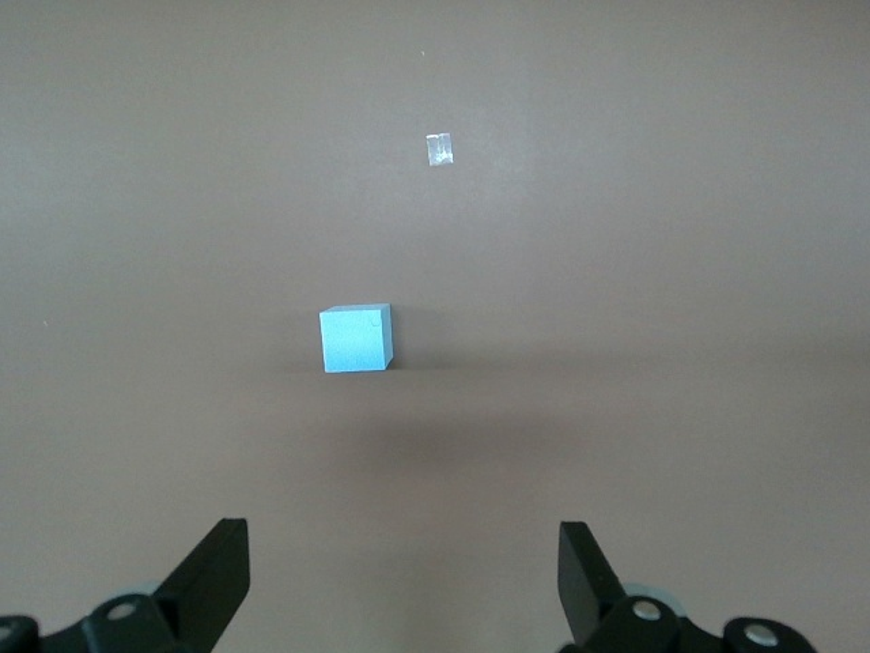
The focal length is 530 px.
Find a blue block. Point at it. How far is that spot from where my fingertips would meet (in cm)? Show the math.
Where the fingertips would meet: pixel (406, 531), depth: about 16.4 cm
Blue block: pixel (355, 339), depth: about 51.9 cm
Forward = object depth - fingertip depth = 51.9 - 16.4 = 35.5 cm
Right of the fingertips: about -7.2 cm
Down from the fingertips: about -5.5 cm
Total distance = sqrt(forward^2 + right^2 + down^2) = sqrt(35.5^2 + (-7.2)^2 + (-5.5)^2) = 36.6 cm
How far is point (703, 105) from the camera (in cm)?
51.9
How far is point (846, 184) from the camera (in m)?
0.527
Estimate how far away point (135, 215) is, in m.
0.565
